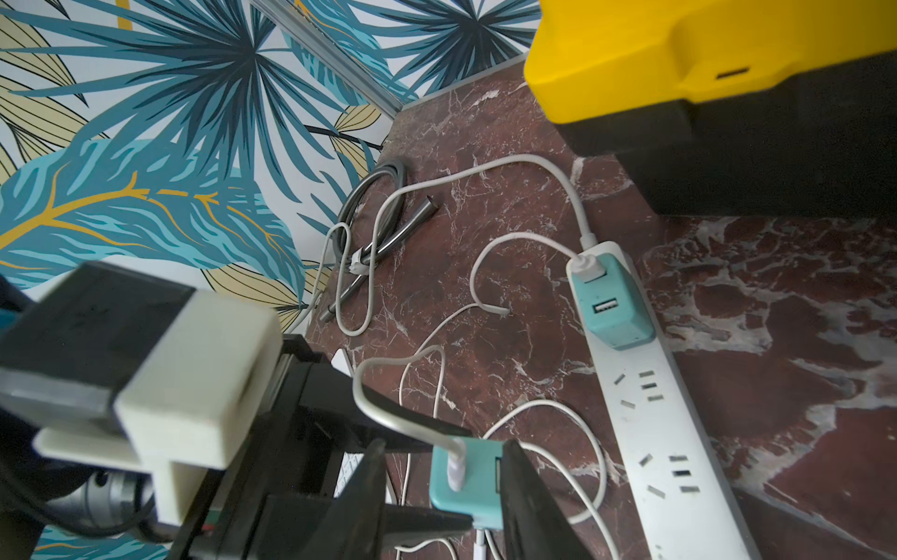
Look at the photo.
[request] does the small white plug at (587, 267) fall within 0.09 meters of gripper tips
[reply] nope
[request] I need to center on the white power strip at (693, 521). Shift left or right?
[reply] right
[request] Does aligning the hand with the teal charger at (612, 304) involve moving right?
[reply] yep
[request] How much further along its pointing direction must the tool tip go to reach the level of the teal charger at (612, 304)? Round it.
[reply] 0.08 meters
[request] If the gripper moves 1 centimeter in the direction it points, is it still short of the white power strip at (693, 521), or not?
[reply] yep
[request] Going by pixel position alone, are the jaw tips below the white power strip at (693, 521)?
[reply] nope
